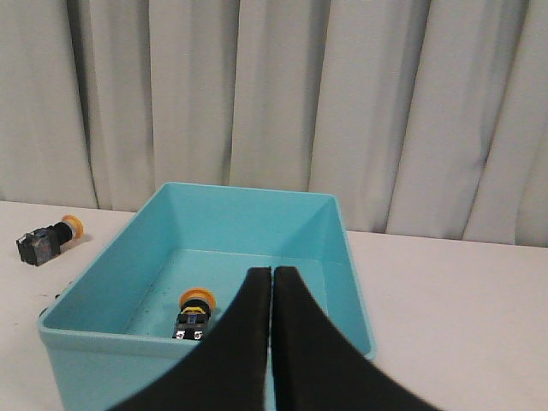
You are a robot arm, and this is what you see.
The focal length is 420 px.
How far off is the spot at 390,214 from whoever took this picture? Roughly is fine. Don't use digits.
sixty-nine centimetres

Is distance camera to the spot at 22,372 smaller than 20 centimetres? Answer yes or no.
no

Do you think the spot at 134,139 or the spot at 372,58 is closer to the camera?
the spot at 372,58

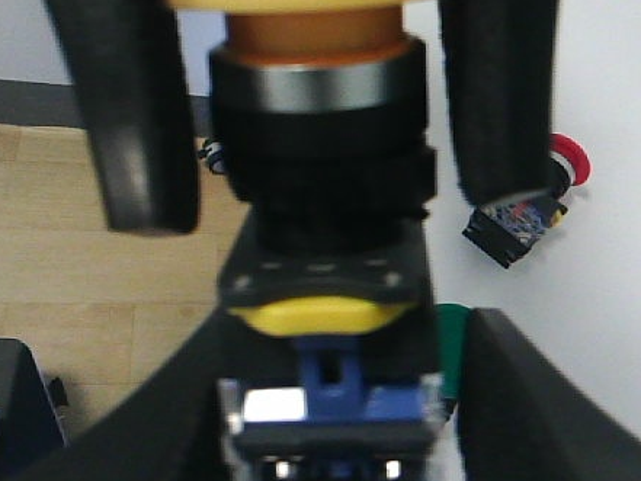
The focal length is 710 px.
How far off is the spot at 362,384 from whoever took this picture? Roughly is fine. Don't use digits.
nine centimetres

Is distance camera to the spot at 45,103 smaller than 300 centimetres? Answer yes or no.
yes

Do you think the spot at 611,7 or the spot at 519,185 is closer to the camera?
the spot at 519,185

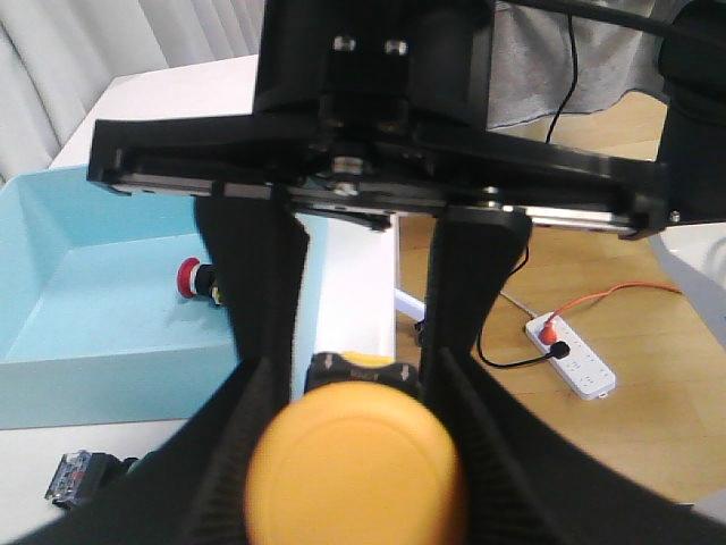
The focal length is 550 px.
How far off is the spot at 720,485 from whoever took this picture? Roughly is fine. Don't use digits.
one hundred two centimetres

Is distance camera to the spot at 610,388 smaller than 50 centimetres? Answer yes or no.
no

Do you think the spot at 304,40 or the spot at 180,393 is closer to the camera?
the spot at 304,40

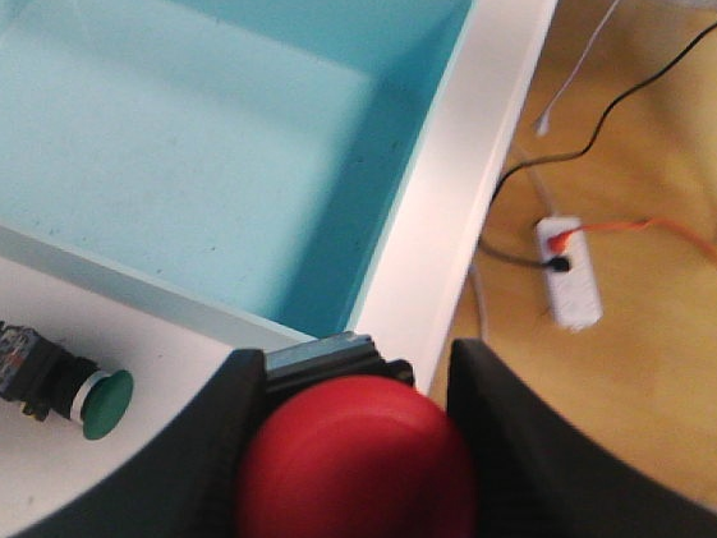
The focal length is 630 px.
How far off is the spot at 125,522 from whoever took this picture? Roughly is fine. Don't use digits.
seven centimetres

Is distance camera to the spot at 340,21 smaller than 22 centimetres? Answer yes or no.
no

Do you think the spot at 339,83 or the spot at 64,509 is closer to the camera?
the spot at 64,509

